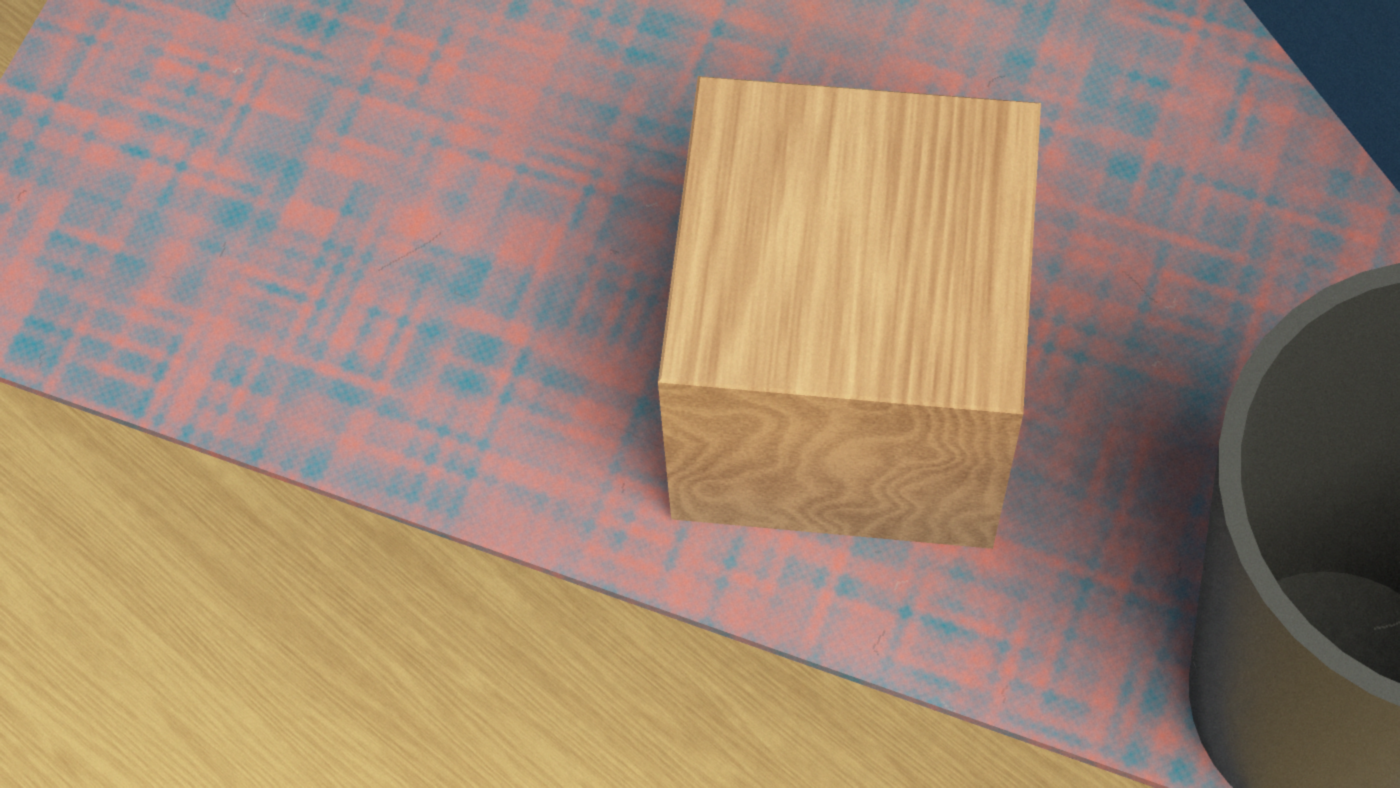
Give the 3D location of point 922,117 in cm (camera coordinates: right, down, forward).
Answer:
(3.7, -4.6, 39.3)

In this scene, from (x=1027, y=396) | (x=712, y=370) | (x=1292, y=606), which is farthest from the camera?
(x=1027, y=396)

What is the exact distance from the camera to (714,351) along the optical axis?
375 mm

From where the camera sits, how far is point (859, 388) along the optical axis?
0.372 meters

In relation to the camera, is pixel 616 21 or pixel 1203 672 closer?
pixel 1203 672

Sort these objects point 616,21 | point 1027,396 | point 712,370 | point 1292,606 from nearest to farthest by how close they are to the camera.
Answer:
point 1292,606 < point 712,370 < point 1027,396 < point 616,21

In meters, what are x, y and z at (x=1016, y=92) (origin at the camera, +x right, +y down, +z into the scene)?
(0.061, -0.058, 0.461)

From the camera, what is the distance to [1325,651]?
315mm

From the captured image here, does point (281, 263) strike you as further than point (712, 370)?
Yes

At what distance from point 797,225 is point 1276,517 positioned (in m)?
0.092

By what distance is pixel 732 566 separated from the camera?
0.421m

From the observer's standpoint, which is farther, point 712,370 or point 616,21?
point 616,21

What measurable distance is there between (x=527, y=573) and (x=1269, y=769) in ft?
2.767

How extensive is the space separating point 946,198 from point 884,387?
1.40 inches

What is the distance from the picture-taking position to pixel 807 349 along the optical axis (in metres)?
0.375

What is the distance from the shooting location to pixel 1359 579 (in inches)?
16.23

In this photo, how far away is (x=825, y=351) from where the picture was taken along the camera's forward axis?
0.375 m

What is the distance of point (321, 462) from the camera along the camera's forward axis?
0.431 metres

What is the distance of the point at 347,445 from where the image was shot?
0.433 metres

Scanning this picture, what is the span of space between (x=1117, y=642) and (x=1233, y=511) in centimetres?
9.3

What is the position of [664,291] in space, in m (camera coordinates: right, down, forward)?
(-0.007, -0.019, 0.445)

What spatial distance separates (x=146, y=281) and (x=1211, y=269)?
199mm
